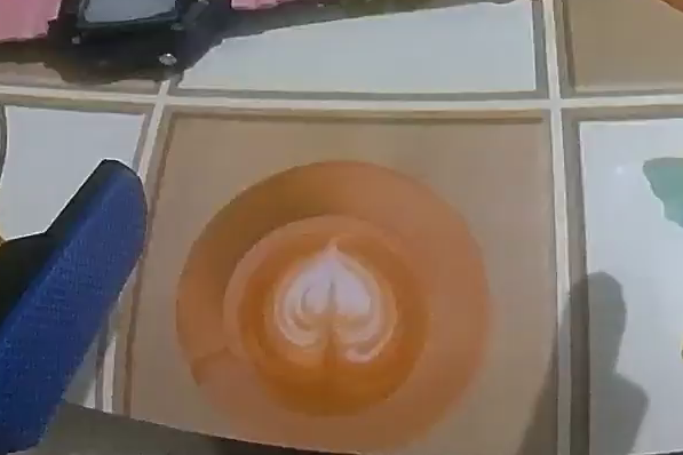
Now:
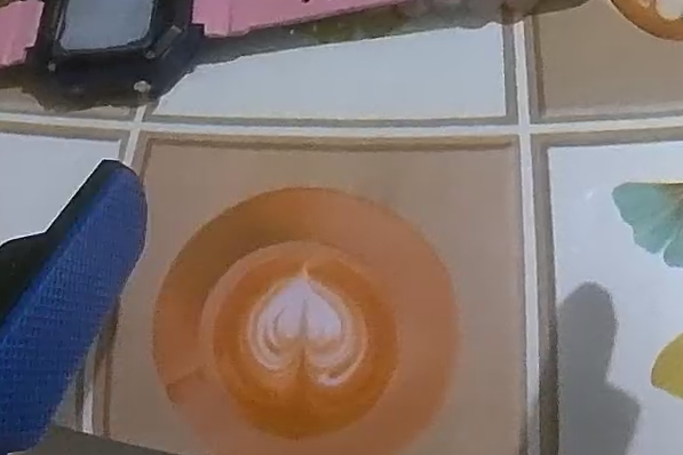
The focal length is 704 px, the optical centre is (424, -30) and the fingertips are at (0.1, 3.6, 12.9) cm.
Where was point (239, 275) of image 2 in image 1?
[266, 251]
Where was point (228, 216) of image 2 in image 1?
[256, 191]
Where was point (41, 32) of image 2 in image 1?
[65, 6]
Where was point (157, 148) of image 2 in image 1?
[182, 122]
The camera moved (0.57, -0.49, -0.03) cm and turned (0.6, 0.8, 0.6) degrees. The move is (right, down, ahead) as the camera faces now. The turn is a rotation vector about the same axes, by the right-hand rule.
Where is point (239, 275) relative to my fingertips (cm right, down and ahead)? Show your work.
Same point in image 1: (266, 251)
Lens distortion: too large to triangulate
Depth by eye ≈ 15.5 cm
Right of the camera ≈ -4.5 cm
Down from the camera ≈ 7.4 cm
From the fingertips = (right, down, depth) - fingertips = (-4.5, 7.4, 15.5) - (0.1, 3.6, 12.9) = (-4.6, 3.8, 2.6) cm
Between the fingers? no
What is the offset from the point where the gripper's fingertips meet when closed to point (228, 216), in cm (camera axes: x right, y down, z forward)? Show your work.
Same point in image 1: (256, 191)
Lens distortion: too large to triangulate
Depth by eye ≈ 16.6 cm
Right of the camera ≈ -5.0 cm
Down from the camera ≈ 6.2 cm
From the fingertips = (right, down, depth) - fingertips = (-5.0, 6.2, 16.6) - (0.1, 3.6, 12.9) = (-5.1, 2.6, 3.7) cm
Between the fingers? no
